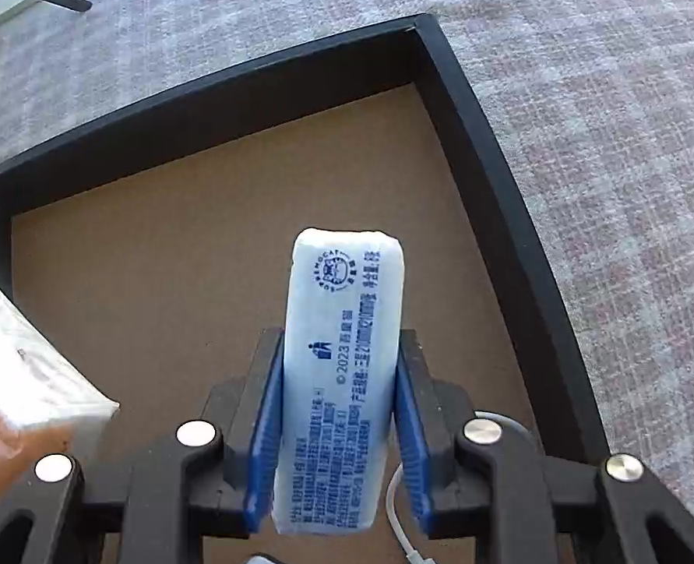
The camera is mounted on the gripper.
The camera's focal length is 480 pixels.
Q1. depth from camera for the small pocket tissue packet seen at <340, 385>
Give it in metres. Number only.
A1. 0.105

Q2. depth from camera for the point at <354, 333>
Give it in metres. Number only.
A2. 0.105

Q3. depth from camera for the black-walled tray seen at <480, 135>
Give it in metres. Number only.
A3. 0.207

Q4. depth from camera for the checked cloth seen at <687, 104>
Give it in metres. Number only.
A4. 0.248

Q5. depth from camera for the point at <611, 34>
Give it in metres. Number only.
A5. 0.266

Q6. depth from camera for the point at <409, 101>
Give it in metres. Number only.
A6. 0.266

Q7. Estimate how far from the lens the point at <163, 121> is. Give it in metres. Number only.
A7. 0.243

